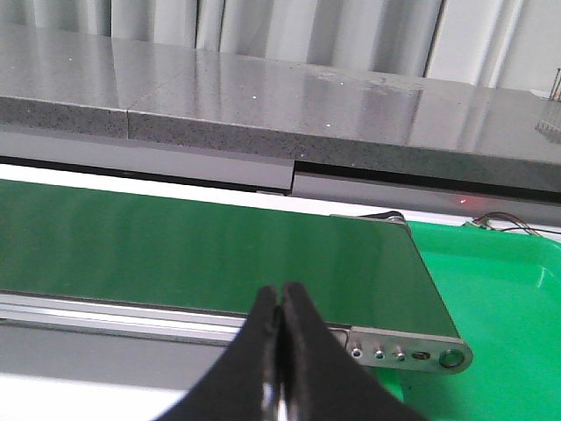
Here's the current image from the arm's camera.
For this image, determine the depth of the surface at column 543, row 377.
a) 35.7 centimeters
b) 66.8 centimeters
a
How far off is the surface at column 74, row 367 from whoever took this picture?
a) 10.1 centimeters
b) 17.8 centimeters
c) 31.2 centimeters
c
Now determine: the surface at column 214, row 344 or the surface at column 314, row 159, which is farther from the camera?
a) the surface at column 314, row 159
b) the surface at column 214, row 344
a
Tell me the distance from the camera to the surface at column 268, row 260.
a) 6.0 centimeters
b) 10.7 centimeters
c) 33.7 centimeters
d) 19.0 centimeters
c
Verify: the surface at column 136, row 125 has smaller depth from the camera than the surface at column 329, row 19.
a) Yes
b) No
a
Now find how far the surface at column 314, row 159 is from the surface at column 214, row 344.
a) 51.9 centimeters
b) 32.9 centimeters
b
